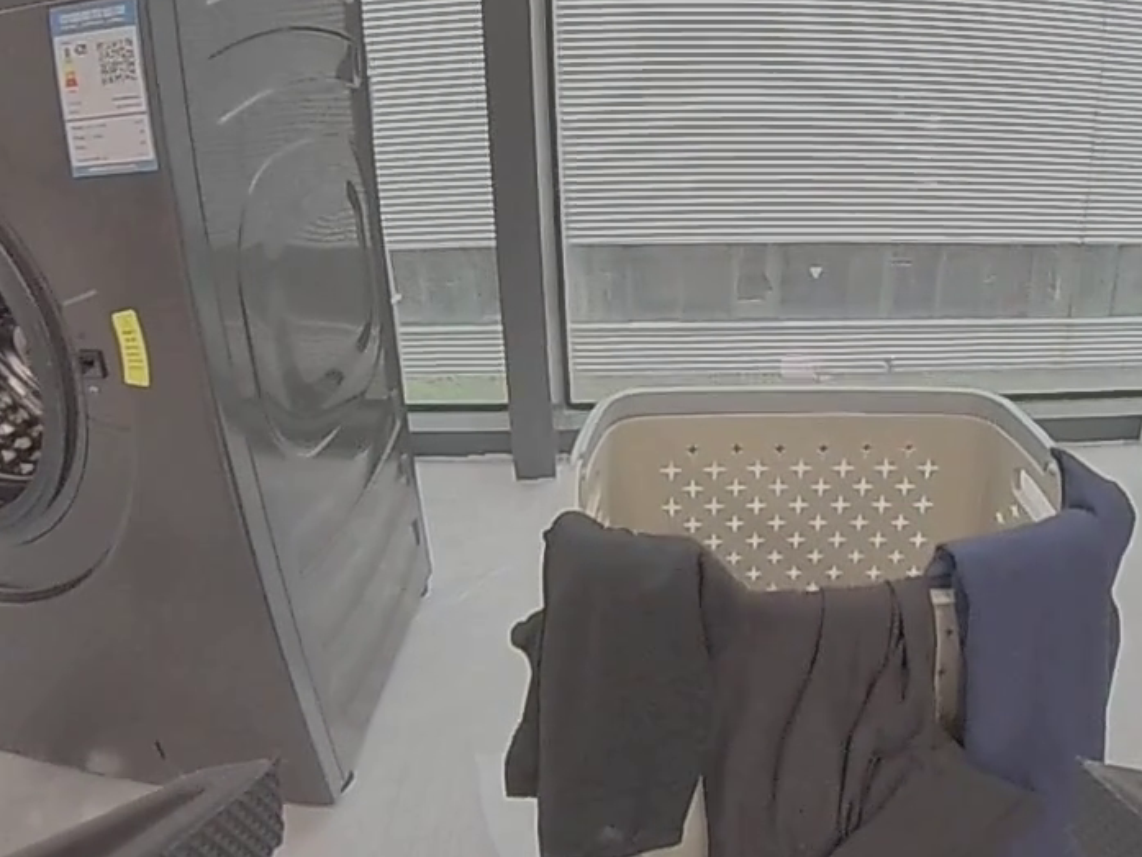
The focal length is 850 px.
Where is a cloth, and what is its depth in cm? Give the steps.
Pixel: (607, 752)
Edge pixels: (530, 686), (712, 696)
Span in pixels = sqrt((712 - 530)**2 + (696 - 686)**2) = 182 px
Real span ~ 12.1 cm
Depth = focal length * real span / span in pixels = 850 * 12.1 / 182 = 56.5 cm
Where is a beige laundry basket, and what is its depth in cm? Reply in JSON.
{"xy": [813, 490], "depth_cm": 78.5}
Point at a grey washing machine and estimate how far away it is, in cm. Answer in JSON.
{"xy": [17, 113], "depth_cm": 46.7}
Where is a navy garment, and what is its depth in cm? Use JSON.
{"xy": [1033, 595], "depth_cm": 50.2}
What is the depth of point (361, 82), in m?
0.805
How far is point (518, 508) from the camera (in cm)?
122.4
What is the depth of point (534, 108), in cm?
109.6
